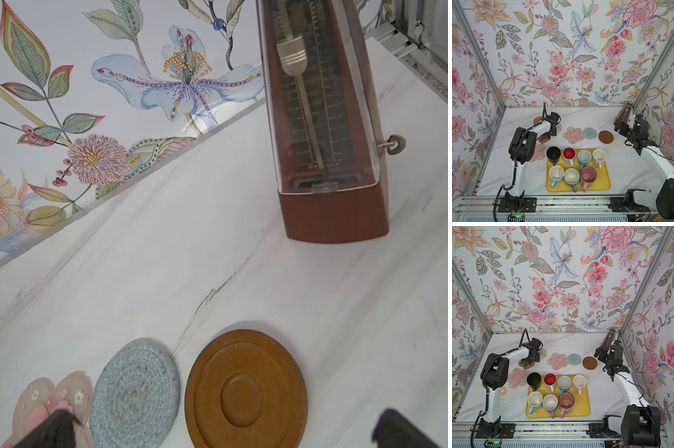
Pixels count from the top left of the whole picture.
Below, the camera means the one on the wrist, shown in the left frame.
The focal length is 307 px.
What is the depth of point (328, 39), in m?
0.171
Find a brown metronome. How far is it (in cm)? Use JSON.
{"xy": [325, 134], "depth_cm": 21.8}
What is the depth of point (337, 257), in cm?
28.6
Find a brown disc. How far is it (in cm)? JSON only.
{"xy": [246, 403], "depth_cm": 26.0}
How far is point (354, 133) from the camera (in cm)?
21.3
